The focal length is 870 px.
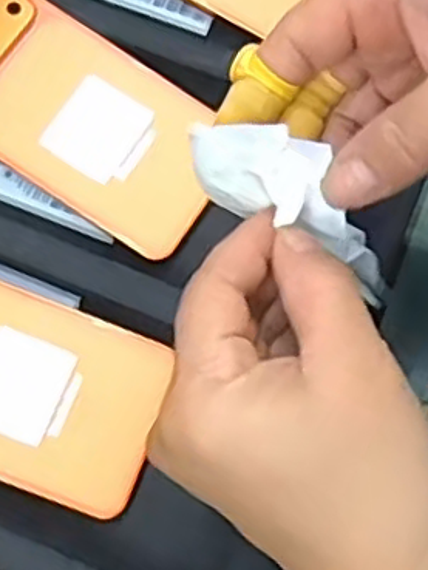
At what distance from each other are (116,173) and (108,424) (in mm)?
112

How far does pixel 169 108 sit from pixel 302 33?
0.138 metres

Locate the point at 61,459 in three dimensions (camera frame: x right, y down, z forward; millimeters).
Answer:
(-63, 72, 371)

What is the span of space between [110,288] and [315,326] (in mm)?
148

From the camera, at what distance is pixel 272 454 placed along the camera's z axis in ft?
0.788

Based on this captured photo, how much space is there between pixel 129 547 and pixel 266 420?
143 millimetres

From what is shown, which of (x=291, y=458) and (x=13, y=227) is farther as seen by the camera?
(x=13, y=227)

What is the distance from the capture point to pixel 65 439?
373 millimetres

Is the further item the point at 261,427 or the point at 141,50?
the point at 141,50

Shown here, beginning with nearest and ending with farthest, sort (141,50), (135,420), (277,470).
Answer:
1. (277,470)
2. (135,420)
3. (141,50)

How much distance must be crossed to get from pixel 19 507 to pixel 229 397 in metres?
0.159

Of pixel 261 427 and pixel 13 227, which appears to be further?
pixel 13 227

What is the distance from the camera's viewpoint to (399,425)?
249 mm

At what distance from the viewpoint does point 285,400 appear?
0.245 m

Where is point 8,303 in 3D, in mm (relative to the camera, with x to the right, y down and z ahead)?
(-88, 8, 383)

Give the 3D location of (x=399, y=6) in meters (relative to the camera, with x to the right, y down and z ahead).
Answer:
(0.056, -0.084, 0.256)

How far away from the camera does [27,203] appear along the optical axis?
41.9cm

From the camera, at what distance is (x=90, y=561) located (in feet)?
1.162

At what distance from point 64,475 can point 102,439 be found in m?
0.021

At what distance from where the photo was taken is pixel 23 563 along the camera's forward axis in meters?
0.354

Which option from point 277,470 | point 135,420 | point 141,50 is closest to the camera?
point 277,470

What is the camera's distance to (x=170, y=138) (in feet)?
1.315

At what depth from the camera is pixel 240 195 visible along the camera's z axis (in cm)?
29.6
